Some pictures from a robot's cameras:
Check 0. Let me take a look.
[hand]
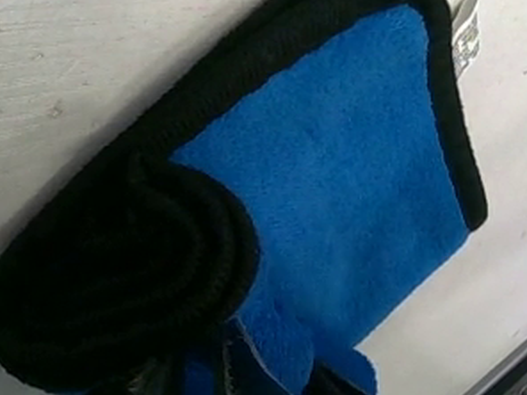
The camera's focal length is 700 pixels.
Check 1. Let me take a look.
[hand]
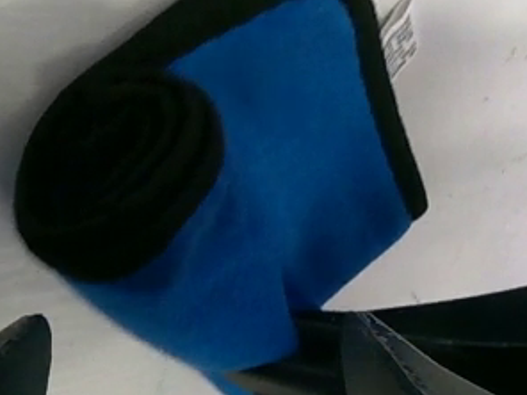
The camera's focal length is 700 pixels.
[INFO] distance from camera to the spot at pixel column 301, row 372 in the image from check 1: 20 cm
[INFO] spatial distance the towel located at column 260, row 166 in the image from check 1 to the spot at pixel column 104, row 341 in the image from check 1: 7 cm
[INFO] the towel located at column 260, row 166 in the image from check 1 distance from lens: 19 cm
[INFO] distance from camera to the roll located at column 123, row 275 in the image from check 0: 13 cm
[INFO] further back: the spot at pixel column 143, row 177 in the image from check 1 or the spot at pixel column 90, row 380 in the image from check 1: the spot at pixel column 90, row 380 in the image from check 1
